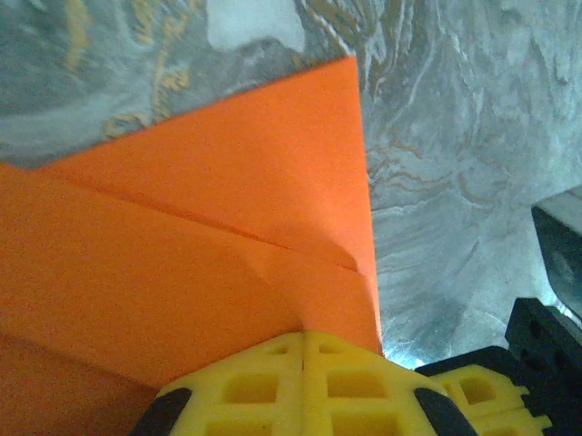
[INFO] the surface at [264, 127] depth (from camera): 67 mm
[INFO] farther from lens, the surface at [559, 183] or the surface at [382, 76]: the surface at [559, 183]
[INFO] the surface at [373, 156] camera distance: 96 mm
